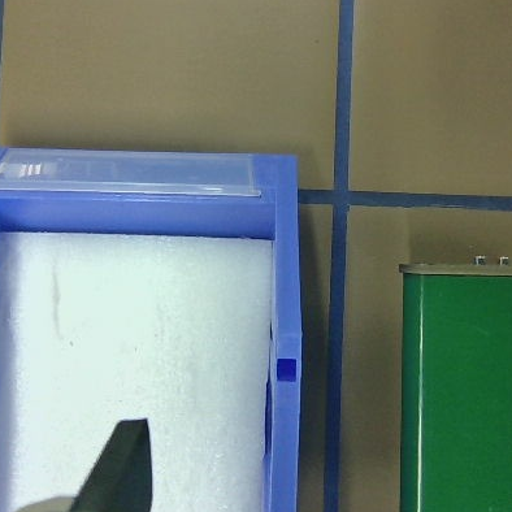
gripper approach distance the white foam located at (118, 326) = 8.3 inches
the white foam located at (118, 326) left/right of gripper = left
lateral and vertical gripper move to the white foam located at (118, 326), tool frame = 4.6 inches left and 1.4 inches down
